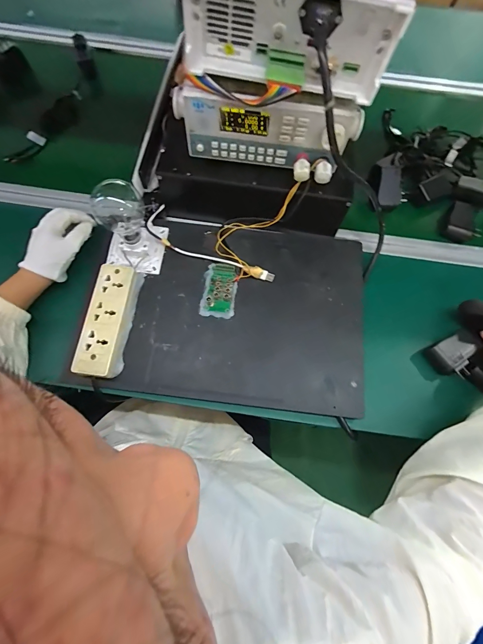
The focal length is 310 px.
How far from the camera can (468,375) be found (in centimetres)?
46.4

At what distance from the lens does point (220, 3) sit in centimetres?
30.0

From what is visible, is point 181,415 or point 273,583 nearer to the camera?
point 273,583

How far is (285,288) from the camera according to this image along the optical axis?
49.4 cm

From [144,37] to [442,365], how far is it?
930mm

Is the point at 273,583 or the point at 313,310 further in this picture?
the point at 313,310

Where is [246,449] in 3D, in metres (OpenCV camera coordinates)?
(0.008, 0.209, 0.499)

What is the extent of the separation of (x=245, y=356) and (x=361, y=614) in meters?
0.306

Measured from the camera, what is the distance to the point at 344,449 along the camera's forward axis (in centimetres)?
103.3

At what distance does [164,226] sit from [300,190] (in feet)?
0.764

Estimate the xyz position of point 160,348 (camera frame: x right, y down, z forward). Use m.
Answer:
(-0.123, 0.041, 0.463)

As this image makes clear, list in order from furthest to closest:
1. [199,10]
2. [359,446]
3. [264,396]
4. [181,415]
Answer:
[359,446] → [181,415] → [264,396] → [199,10]

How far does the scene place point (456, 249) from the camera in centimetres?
55.2

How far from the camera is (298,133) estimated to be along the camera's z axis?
39.7cm

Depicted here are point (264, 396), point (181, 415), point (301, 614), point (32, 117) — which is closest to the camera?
point (301, 614)

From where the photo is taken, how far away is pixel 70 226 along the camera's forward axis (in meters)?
0.477

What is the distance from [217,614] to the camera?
197 millimetres

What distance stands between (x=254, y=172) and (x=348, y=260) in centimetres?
20.7

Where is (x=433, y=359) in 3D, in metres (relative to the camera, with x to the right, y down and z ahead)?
(0.297, 0.059, 0.471)

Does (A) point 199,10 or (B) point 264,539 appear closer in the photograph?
(B) point 264,539

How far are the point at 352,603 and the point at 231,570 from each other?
86mm

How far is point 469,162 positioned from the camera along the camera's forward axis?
0.684m
